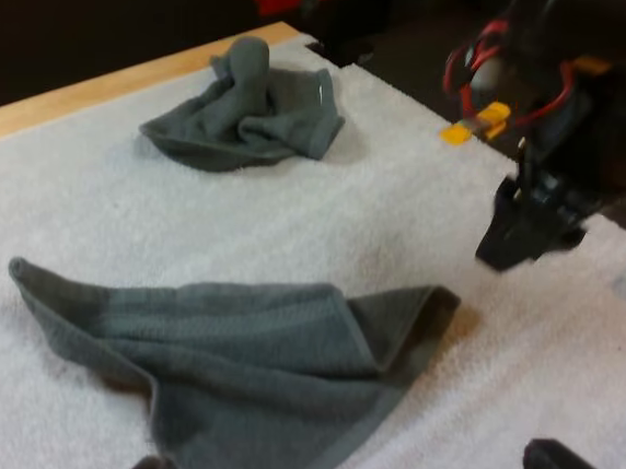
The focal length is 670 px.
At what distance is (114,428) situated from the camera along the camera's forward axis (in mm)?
421

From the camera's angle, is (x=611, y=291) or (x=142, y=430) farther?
(x=611, y=291)

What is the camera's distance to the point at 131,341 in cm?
44.0

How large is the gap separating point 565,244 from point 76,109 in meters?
0.452

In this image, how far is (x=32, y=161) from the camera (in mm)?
559

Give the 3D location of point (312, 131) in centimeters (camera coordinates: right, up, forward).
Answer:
(0.0, 9.8, 63.4)

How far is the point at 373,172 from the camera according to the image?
0.643 m

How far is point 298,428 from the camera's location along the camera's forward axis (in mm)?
451

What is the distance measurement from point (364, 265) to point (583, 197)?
243mm

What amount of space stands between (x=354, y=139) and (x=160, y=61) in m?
0.216

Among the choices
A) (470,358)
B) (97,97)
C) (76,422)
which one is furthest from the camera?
(97,97)

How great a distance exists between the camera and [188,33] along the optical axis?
101.7 centimetres

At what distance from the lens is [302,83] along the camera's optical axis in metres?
0.691

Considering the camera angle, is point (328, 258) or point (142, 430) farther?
point (328, 258)

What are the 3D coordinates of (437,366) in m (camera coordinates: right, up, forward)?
(0.095, -0.101, 0.506)

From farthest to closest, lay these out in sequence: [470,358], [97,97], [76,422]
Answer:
[97,97]
[470,358]
[76,422]

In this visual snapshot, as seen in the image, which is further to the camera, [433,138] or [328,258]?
[433,138]

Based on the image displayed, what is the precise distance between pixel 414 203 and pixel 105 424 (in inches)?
13.18

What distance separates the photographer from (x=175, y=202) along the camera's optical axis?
55.8 cm

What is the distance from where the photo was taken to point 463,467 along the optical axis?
1.490 feet

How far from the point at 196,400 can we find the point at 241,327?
64 millimetres

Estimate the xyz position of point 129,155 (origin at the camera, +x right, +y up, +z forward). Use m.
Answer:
(-0.160, 0.069, 0.588)

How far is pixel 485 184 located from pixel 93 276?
15.02 inches
